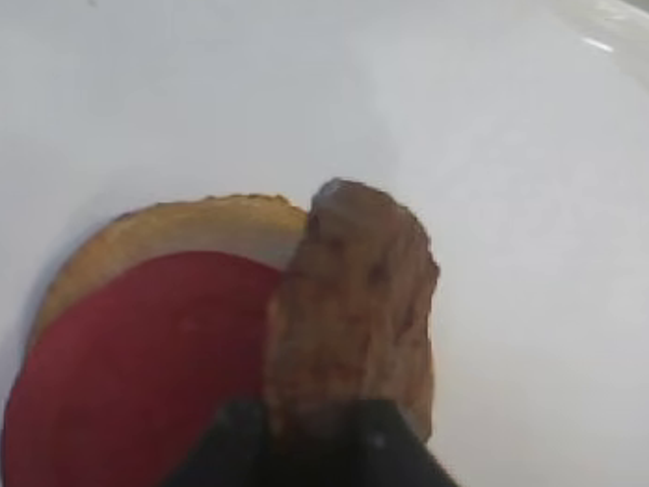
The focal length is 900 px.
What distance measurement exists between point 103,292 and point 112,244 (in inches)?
0.48

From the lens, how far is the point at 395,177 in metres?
0.226

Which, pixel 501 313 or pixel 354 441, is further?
pixel 501 313

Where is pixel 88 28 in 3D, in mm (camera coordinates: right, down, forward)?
(-57, -52, 221)

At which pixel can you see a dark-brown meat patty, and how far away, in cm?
(348,320), 12.3 cm

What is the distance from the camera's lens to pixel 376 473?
0.095 m

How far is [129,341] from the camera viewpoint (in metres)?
0.194

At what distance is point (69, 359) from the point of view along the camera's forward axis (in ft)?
0.633

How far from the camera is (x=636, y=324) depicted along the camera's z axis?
230mm

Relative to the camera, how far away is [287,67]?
0.225 meters

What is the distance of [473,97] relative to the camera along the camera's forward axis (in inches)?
9.01

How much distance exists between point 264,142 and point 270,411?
0.381ft

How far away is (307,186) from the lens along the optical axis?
0.735ft

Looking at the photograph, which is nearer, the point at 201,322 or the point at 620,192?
the point at 201,322

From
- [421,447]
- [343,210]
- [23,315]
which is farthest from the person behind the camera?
[23,315]

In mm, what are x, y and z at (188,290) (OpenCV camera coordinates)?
(-29, 10, 196)

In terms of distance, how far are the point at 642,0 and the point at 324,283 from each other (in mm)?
150

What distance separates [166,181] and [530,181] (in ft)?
0.297
